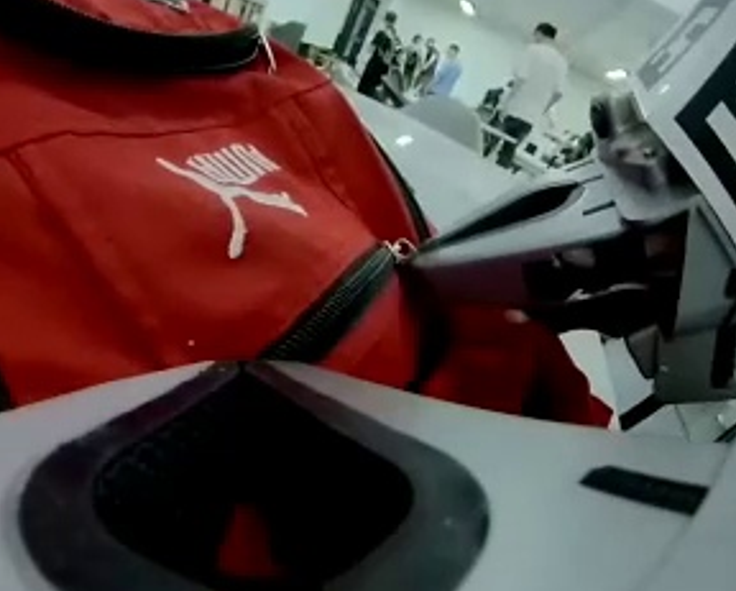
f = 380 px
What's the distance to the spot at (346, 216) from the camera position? 18.8 centimeters
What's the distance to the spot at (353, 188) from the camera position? 20.6 centimeters
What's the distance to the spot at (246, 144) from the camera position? 16.3 centimeters
